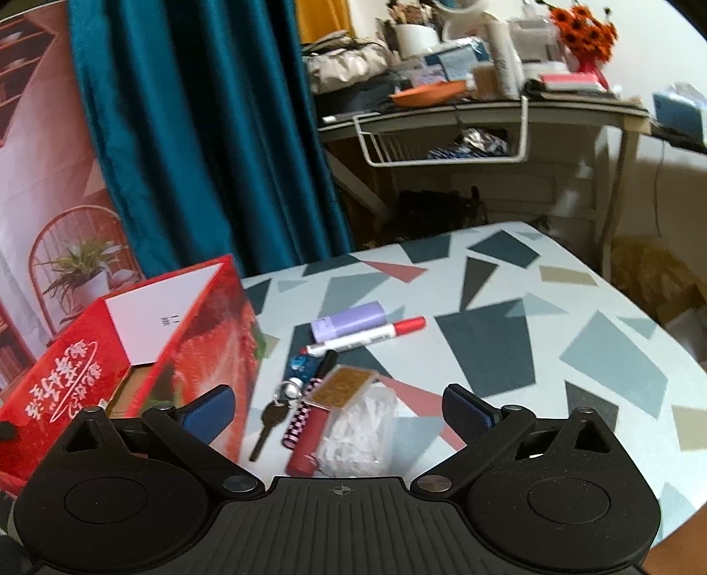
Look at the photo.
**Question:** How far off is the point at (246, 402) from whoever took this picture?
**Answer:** The camera is 336 mm from the point at (246, 402).

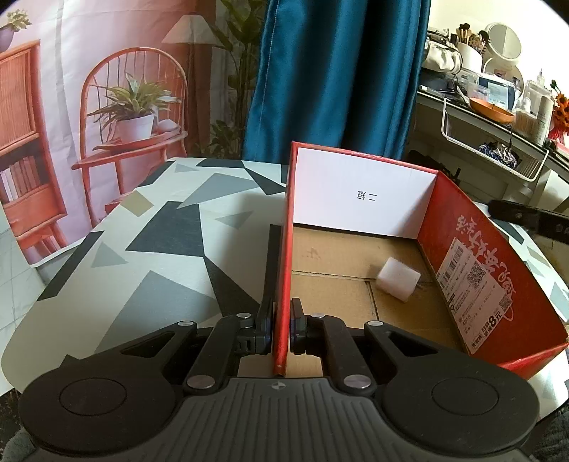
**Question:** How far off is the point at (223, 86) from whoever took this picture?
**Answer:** The camera is 988 mm from the point at (223, 86).

